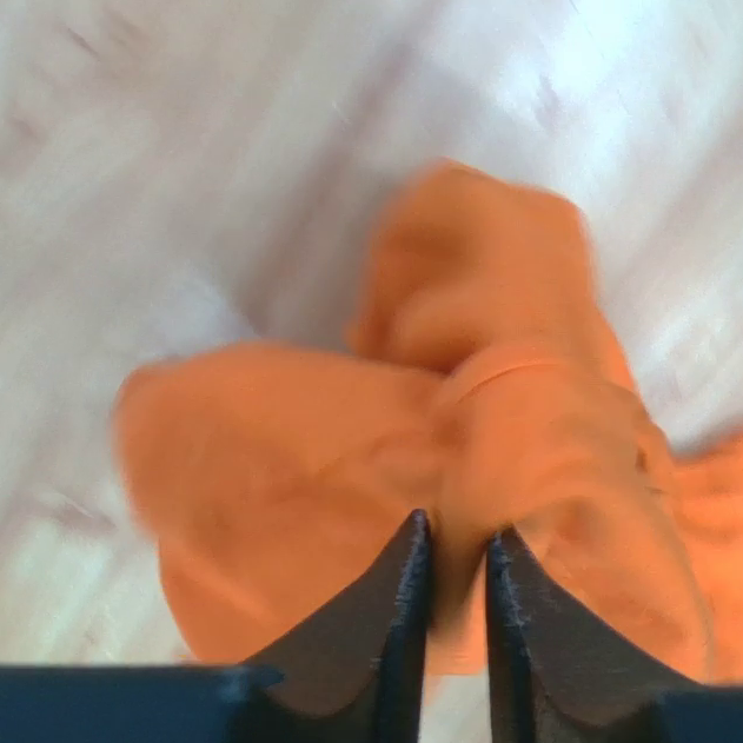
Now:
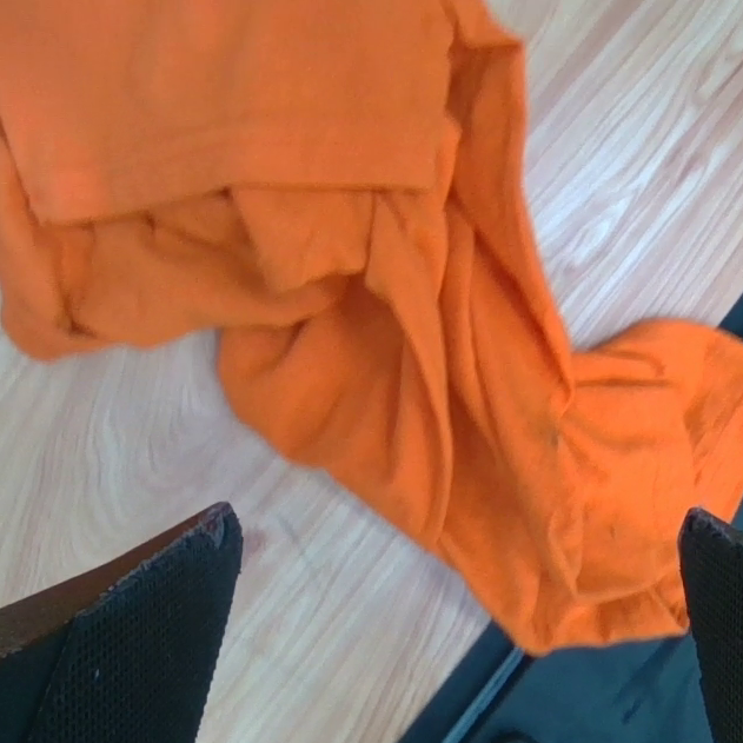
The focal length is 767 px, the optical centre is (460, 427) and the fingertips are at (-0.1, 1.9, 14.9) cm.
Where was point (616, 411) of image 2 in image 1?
[715, 506]
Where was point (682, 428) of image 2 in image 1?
out of view
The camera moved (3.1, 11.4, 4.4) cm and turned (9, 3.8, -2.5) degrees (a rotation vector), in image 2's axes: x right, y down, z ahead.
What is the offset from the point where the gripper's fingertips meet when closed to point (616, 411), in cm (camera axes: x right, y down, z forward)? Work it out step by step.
In image 1: (715, 506)
Lens distortion: small
With the camera's turn undone = (715, 506) rotated by (-9, -3.8, 2.5) degrees = (660, 638)
Disparity in y = 638 − 411 = 227 px
Pixels from centre = 638 − 427 = 211 px
Depth = (focal length × move down − pixels from centre × move ahead) / disparity = (767 × 11.4 − 211 × 4.4) / 227 = (8743.8 − 928.4) / 227 = 7815.4 / 227 = 34.4 cm
Right of the camera = (x − centre x) × depth / focal length = (616 − 460) × 34.4 / 767 = 7.0 cm
Down from the camera = (y − centre y) × depth / focal length = (411 − 427) × 34.4 / 767 = -0.7 cm
From the fingertips = (right, down, depth) − fingertips = (7.0, -0.7, 34.4) − (-0.1, 1.9, 14.9) = (7.1, -2.6, 19.5) cm
Is that point where the fingertips would close? no
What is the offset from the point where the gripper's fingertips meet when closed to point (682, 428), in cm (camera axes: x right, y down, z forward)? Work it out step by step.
In image 1: out of view, so can't triangulate
Depth by eye ≈ 35.0 cm
Right of the camera = (x − centre x) × depth / focal length = (682 − 460) × 35.0 / 767 = 10.1 cm
Down from the camera = (y − centre y) × depth / focal length = (428 − 427) × 35.0 / 767 = 0.0 cm
From the fingertips = (right, down, depth) − fingertips = (10.1, 0.0, 35.0) − (-0.1, 1.9, 14.9) = (10.2, -1.9, 20.1) cm
Is that point where the fingertips would close? no
